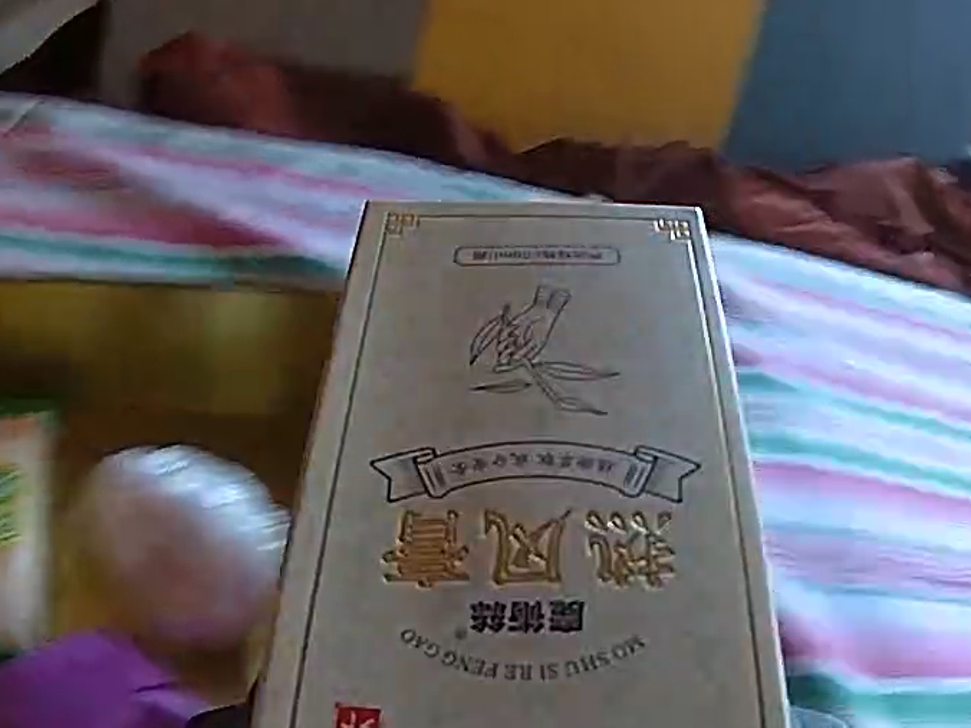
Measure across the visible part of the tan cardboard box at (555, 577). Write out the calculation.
Real span ≈ 4.8 cm
Edges: (283, 570), (767, 583)
Apparent span = √((767 − 283)² + (583 − 570)²) = 484 px
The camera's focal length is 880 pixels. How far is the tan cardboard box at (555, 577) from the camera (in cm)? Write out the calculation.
Distance = focal length × real span / apparent span = 880 × 4.8 / 484 = 8.7 cm
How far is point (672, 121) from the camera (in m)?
0.993
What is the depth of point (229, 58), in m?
0.539
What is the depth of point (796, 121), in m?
1.008
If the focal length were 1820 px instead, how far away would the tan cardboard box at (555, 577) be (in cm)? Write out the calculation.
Distance = focal length × real span / apparent span = 1820 × 4.8 / 484 = 18.0 cm
